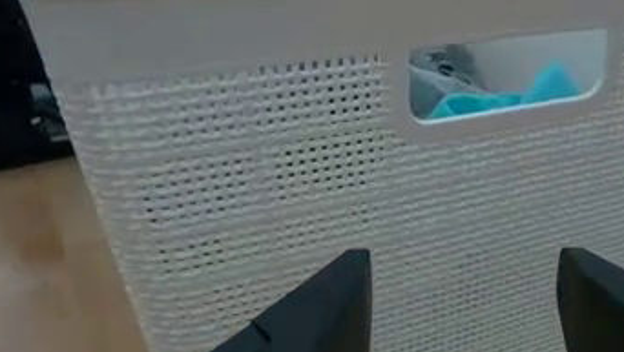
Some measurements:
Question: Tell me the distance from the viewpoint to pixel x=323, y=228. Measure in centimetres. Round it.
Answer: 21 centimetres, roughly.

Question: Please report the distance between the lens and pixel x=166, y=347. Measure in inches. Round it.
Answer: That's 8 inches.

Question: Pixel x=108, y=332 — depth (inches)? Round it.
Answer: Looks like 16 inches.

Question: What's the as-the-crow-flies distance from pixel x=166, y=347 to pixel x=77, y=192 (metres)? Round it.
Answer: Around 0.44 metres.

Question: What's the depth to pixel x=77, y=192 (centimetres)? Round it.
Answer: Somewhere near 62 centimetres.

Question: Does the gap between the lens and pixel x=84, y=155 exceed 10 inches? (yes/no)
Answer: no

